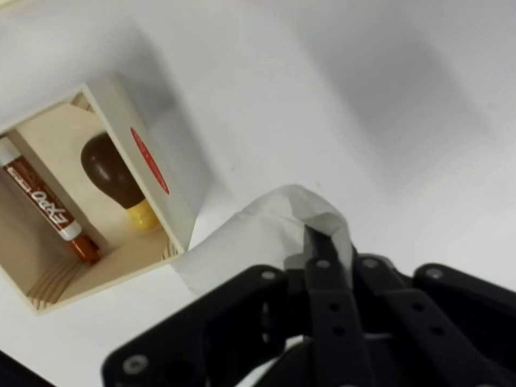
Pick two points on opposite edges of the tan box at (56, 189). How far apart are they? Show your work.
True size ≈ 14.9 cm
Opposite edges: (19, 120), (110, 286)
Size in the image = √((110 − 19)² + (286 − 120)²) = 189 px
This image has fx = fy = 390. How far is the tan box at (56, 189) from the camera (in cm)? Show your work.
Depth = focal length × true size ÷ size in the image = 390 × 14.9 ÷ 189 = 30.7 cm
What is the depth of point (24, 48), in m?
0.287
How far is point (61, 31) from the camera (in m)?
0.283
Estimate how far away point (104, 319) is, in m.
0.383
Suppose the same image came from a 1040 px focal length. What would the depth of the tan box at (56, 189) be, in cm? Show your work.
Depth = focal length × true size ÷ size in the image = 1040 × 14.9 ÷ 189 = 82.0 cm
